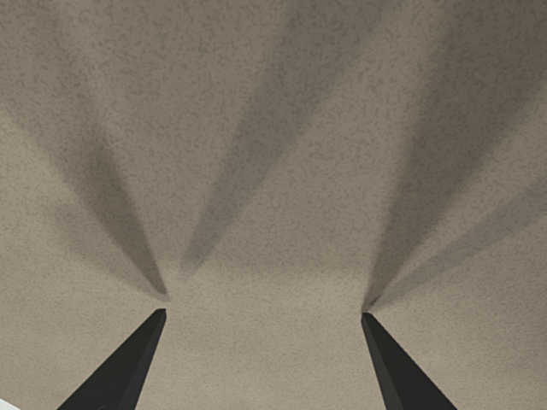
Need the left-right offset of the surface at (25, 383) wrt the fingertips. Left by 11.0 cm.
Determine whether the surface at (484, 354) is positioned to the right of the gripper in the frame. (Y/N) Y.
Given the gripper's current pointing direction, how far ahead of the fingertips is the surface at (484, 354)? 0.6 cm.
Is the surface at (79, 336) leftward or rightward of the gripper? Left.
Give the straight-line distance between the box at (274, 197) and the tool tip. 4.5 cm.
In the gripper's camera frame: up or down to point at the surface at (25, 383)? Down.
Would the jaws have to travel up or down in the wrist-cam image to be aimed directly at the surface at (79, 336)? Down.
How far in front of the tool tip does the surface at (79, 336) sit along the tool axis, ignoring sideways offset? 1.5 cm.
